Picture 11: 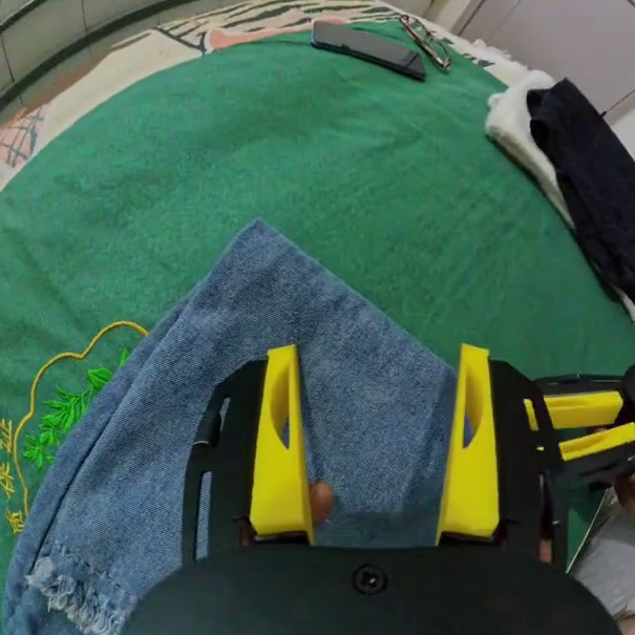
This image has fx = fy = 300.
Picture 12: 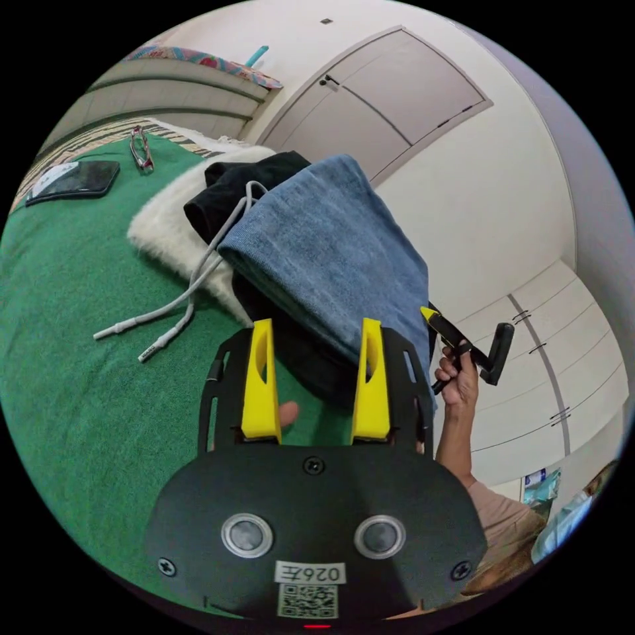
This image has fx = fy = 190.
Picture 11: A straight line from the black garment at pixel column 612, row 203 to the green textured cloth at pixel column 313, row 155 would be 463 mm long.
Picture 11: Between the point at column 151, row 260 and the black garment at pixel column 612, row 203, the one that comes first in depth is the point at column 151, row 260.
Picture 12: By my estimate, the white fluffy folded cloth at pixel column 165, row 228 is 149 mm from the camera.
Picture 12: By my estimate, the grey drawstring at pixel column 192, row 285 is 165 mm from the camera.
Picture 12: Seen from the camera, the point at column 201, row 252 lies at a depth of 175 mm.
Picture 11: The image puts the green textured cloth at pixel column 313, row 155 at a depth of 278 mm.
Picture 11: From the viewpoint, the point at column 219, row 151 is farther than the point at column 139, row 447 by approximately 93 mm.
